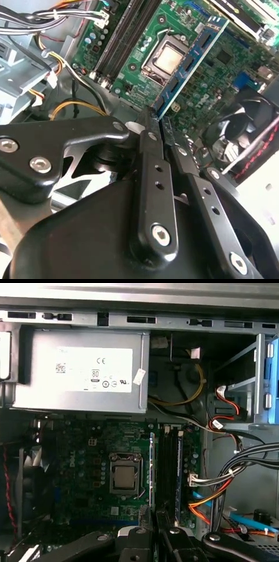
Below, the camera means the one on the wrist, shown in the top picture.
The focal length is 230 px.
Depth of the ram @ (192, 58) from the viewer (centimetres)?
It's roughly 15.8 centimetres from the lens.
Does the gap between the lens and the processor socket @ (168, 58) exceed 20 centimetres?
Yep.
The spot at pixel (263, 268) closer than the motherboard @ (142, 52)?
Yep.
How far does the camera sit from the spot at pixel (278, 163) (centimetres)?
44.0 centimetres, roughly.
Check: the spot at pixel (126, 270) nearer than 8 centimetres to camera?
Yep.
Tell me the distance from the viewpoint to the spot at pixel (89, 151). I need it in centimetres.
11.2 centimetres.
